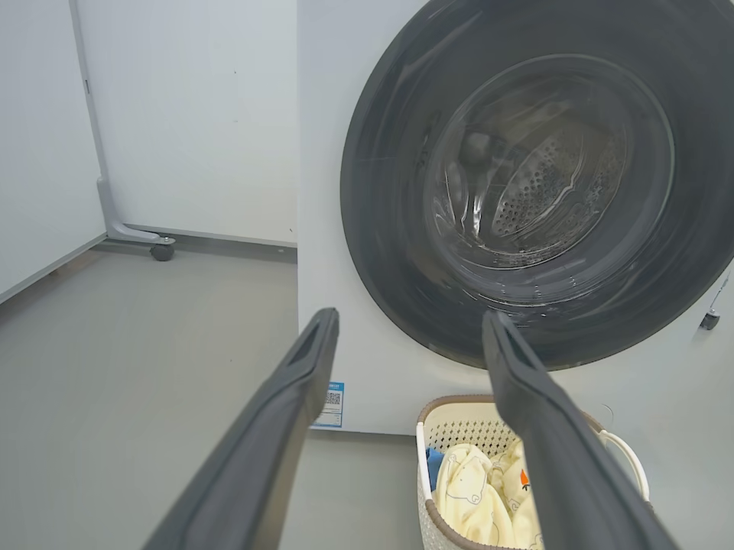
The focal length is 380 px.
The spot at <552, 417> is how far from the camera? approximately 2.8 inches
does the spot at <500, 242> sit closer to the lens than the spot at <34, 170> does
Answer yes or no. yes
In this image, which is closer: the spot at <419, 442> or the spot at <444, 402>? the spot at <419, 442>
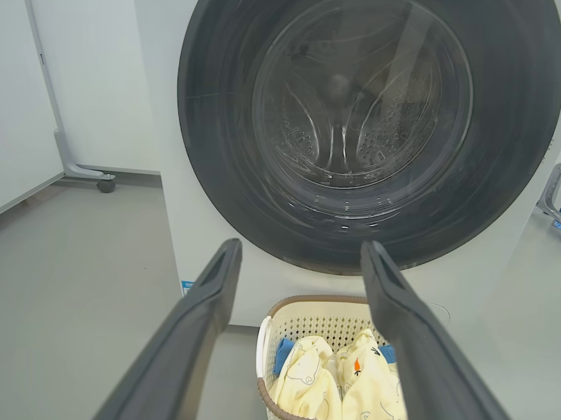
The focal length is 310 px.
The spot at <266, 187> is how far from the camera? approximately 18.4 inches
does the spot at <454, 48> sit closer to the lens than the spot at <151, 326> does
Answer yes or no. yes
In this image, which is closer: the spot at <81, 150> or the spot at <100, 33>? the spot at <100, 33>
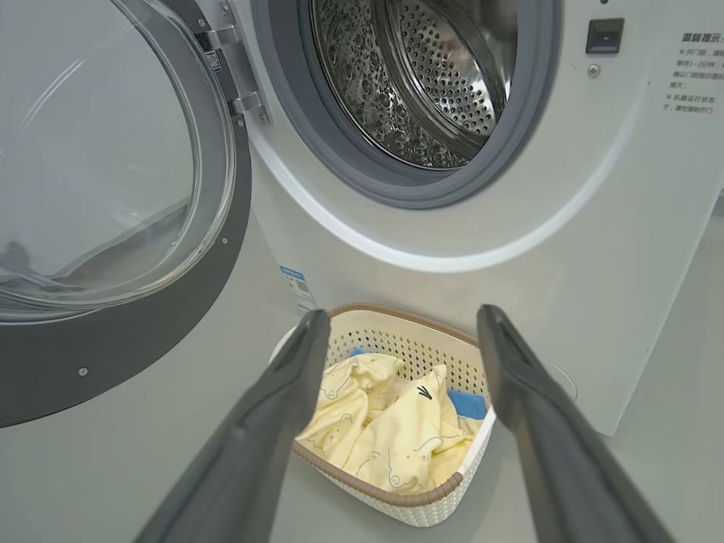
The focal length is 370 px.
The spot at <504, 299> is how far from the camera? approximately 15.7 inches
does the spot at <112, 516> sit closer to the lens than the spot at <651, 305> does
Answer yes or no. no
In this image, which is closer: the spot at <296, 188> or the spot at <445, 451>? the spot at <445, 451>
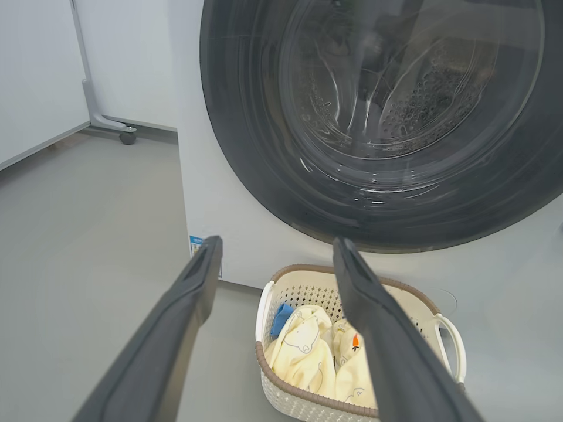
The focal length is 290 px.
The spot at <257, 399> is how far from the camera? approximately 18.1 inches
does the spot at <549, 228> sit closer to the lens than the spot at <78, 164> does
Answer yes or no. yes
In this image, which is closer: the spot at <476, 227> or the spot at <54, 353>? the spot at <476, 227>
